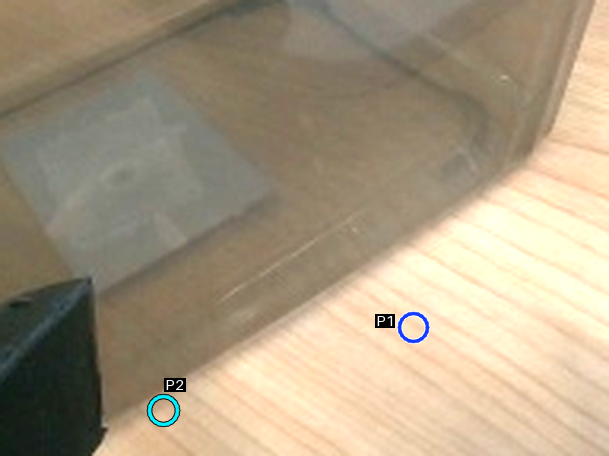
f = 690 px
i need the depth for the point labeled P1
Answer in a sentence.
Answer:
I'd estimate 140 mm.
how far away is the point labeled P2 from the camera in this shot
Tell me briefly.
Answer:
134 mm.
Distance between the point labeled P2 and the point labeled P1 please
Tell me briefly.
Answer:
Looks like 53 mm.
